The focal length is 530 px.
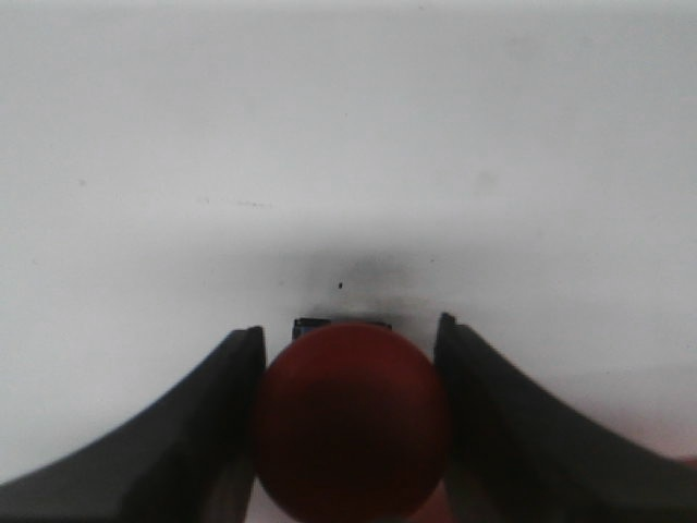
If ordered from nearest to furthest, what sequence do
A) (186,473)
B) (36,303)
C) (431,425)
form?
(186,473) < (431,425) < (36,303)

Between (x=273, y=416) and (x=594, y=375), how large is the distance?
0.128 metres

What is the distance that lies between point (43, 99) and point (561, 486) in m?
0.190

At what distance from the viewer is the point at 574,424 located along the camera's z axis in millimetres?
78

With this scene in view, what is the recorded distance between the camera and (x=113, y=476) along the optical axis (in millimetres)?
64

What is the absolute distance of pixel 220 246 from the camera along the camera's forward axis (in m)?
0.179

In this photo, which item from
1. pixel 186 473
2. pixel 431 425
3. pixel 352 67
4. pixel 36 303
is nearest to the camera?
pixel 186 473

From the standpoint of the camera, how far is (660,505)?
0.058 meters

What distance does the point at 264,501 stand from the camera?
16.5 centimetres

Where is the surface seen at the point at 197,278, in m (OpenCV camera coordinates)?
(-0.050, 0.014, 0.177)

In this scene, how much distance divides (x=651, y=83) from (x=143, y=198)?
18.8cm

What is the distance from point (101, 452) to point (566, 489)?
59 mm

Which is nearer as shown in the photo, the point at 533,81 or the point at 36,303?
the point at 36,303

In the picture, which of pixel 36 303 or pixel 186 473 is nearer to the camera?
pixel 186 473

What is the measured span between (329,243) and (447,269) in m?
0.042

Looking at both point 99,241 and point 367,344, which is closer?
point 367,344

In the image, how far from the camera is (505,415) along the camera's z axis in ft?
0.265

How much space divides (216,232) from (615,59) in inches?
6.26

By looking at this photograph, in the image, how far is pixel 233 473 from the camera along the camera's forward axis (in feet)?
0.313

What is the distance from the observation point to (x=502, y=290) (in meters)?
0.184

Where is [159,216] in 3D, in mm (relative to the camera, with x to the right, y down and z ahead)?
(-63, -7, 179)

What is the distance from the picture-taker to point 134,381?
0.171 metres

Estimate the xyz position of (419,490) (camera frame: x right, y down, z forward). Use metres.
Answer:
(0.013, 0.045, 0.096)
